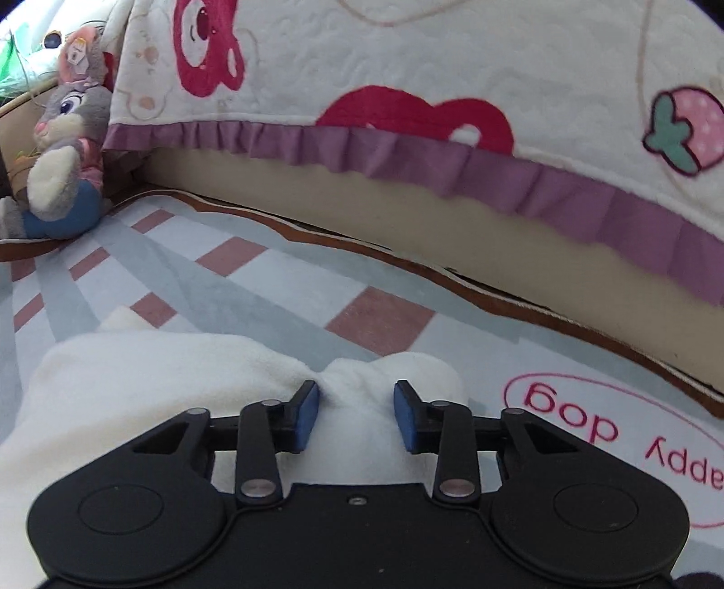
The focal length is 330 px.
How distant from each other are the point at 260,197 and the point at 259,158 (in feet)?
0.207

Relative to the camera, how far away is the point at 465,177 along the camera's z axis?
0.250 m

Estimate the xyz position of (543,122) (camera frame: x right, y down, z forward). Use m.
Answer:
(0.132, -0.134, 0.185)

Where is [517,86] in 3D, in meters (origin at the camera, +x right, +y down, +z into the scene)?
(0.114, -0.159, 0.180)

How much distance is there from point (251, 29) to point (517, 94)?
0.291 m

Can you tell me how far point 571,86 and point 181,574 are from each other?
28.4 centimetres

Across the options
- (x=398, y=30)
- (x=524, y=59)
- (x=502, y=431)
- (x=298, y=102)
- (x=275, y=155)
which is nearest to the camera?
(x=502, y=431)

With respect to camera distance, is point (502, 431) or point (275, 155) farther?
point (275, 155)

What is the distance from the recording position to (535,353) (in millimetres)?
235

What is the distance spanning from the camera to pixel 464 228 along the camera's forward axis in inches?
11.04

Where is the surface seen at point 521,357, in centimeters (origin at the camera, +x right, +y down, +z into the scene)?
(12.4, 3.5, 23.3)

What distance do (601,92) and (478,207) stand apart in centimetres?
14.5

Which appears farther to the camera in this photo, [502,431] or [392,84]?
[392,84]

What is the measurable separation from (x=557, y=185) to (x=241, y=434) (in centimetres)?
25.1

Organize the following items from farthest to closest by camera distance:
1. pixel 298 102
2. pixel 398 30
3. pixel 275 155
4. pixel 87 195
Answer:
pixel 87 195
pixel 275 155
pixel 298 102
pixel 398 30

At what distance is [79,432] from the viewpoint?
0.093 meters

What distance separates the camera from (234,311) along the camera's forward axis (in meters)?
0.294

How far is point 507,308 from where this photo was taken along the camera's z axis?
27.4 cm

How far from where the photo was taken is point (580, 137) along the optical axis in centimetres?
17.5

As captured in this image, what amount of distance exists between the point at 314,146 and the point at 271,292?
158 millimetres

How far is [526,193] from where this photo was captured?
226 millimetres

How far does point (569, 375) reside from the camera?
21.6 centimetres

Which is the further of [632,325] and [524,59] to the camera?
[632,325]
